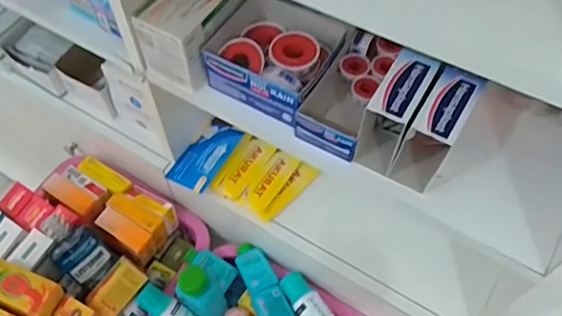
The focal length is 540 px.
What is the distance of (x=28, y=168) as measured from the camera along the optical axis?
58.04 inches

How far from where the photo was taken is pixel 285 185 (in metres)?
0.778

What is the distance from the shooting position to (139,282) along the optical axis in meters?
0.771

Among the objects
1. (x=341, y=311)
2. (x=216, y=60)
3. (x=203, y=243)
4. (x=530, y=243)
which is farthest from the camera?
(x=203, y=243)

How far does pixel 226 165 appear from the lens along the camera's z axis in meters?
0.790

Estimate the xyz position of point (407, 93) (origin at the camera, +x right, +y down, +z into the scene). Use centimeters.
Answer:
(11.4, -5.9, 49.6)

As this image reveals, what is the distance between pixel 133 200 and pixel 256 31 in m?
0.376

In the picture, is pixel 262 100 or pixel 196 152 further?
pixel 196 152

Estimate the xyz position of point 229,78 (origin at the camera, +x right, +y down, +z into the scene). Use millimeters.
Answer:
(-57, -87, 589)

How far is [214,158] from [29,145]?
0.866 meters

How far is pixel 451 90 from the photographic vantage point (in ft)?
1.624

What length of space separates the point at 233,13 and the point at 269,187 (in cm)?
27.1

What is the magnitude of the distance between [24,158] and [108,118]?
2.341 feet

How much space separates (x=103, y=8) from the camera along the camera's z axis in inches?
24.50

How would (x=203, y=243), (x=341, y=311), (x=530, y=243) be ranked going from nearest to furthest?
(x=530, y=243) < (x=341, y=311) < (x=203, y=243)

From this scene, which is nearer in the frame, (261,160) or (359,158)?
(359,158)

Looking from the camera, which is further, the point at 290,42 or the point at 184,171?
the point at 184,171

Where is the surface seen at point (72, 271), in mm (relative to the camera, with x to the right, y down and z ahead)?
(-304, 166, 762)

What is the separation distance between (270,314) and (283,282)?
52 millimetres

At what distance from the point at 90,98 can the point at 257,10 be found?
374mm

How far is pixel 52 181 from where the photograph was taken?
879 mm

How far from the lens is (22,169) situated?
4.844 feet

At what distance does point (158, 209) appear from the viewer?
2.763 feet
